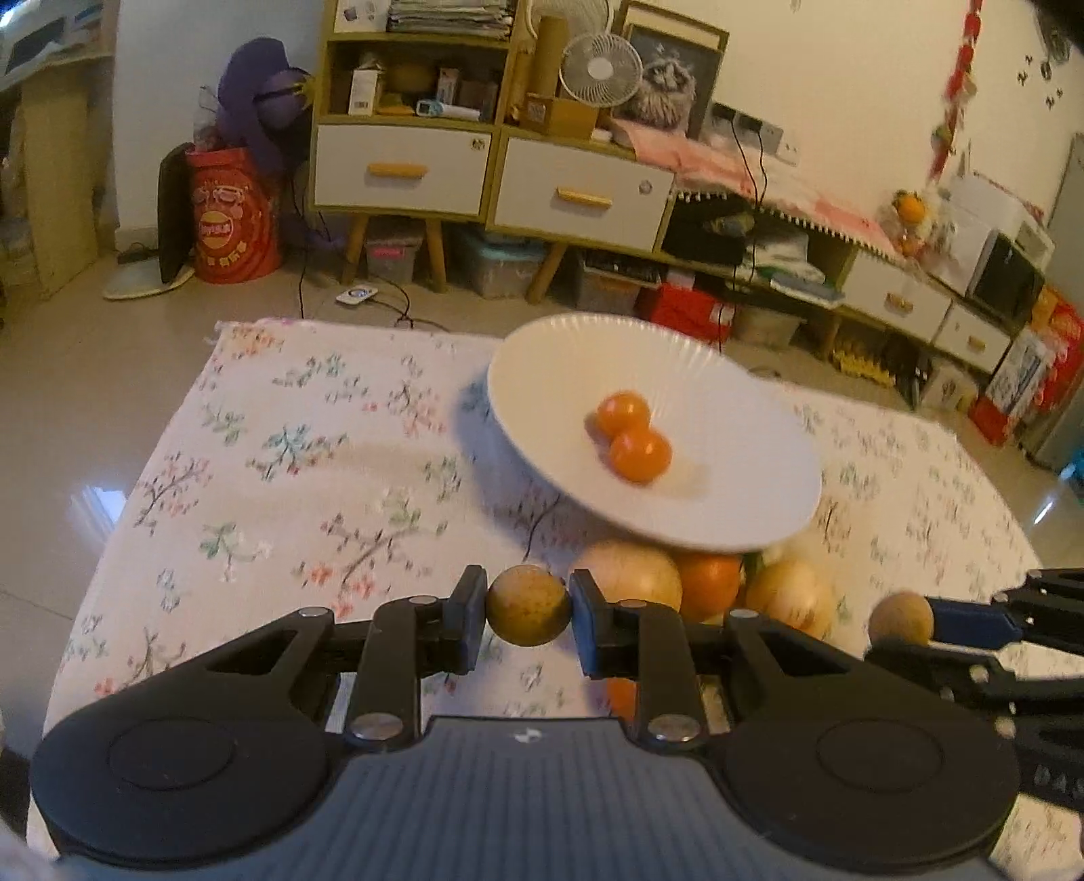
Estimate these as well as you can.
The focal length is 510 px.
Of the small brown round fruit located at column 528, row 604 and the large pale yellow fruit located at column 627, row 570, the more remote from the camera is the large pale yellow fruit.
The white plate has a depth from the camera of 29 centimetres.
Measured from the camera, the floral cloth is 25 centimetres away.
